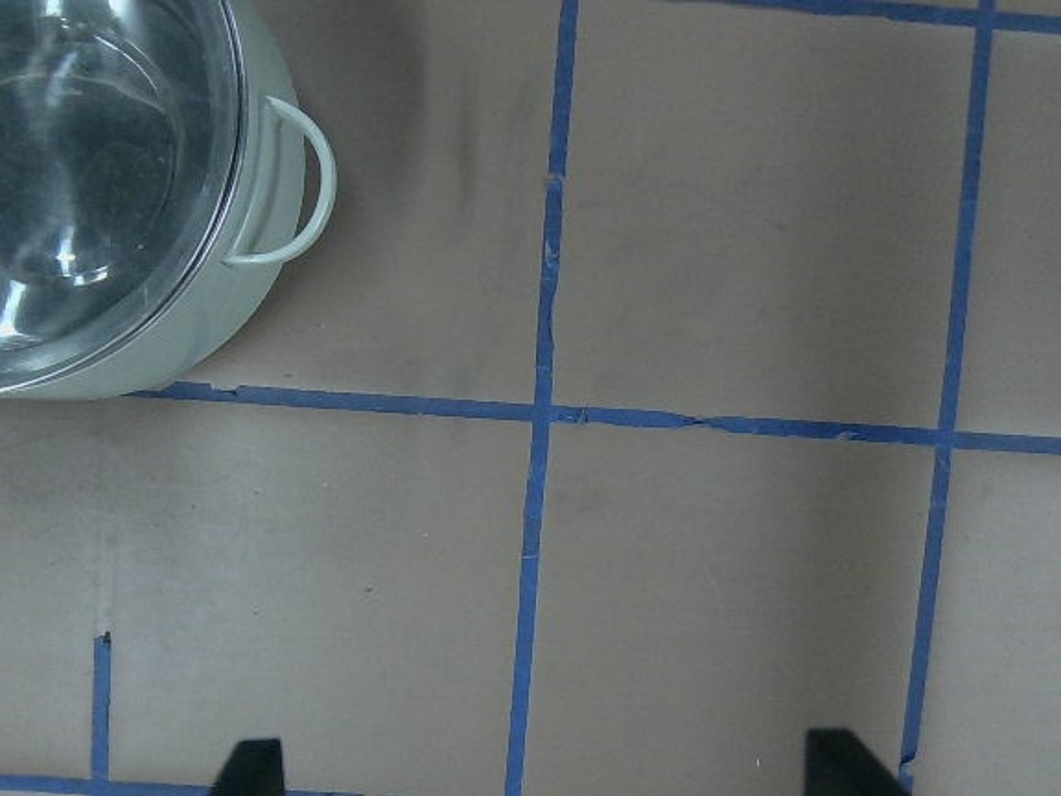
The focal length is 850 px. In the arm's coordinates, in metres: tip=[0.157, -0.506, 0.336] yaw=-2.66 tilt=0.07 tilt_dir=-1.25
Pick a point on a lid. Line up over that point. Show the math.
Lid: pixel (63, 133)
Where the gripper would land: (492, 529)
Gap right in the picture ≈ -0.210 m
Gap up in the picture ≈ 0.208 m
Picture right, in the arm's axes = (cos(yaw), sin(yaw)) = (cos(-2.66), sin(-2.66)) = (-0.886, -0.463)
Picture up, in the arm's axes = (-sin(yaw), cos(yaw)) = (0.463, -0.886)
Move = gap right * picture right + gap up * picture up = -0.210 * (-0.886, -0.463) + 0.208 * (0.463, -0.886) = (0.282, -0.087) m
Target = tip + move = (0.157, -0.506) + (0.282, -0.087) = (0.439, -0.593) m
Length of the move = sqrt(0.282^2 + (-0.087)^2) = 0.295 m
Lined up to begin with (within 0.02 m)? 0.295 >= 0.02, so no
